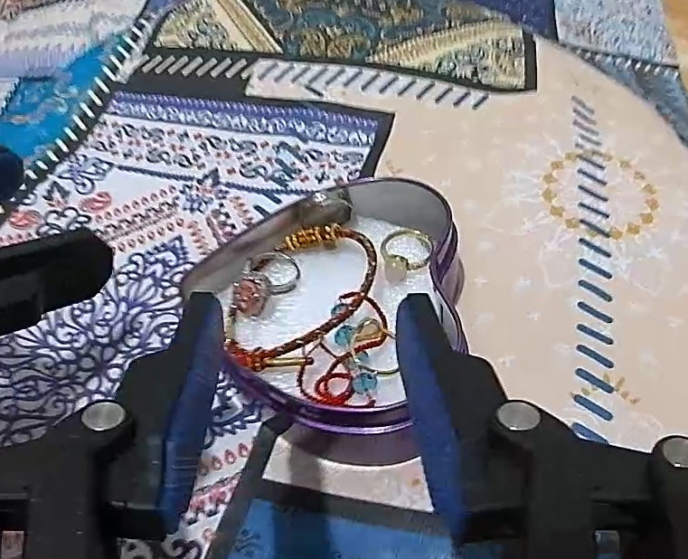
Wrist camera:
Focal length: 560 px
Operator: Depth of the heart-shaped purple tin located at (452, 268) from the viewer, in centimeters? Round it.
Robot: 19
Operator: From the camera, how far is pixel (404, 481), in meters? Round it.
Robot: 0.17
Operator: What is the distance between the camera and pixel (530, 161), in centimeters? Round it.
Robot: 24
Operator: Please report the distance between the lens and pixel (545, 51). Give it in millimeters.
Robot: 306
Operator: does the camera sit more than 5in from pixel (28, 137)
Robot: Yes.
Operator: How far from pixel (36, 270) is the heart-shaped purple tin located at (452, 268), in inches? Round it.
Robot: 5
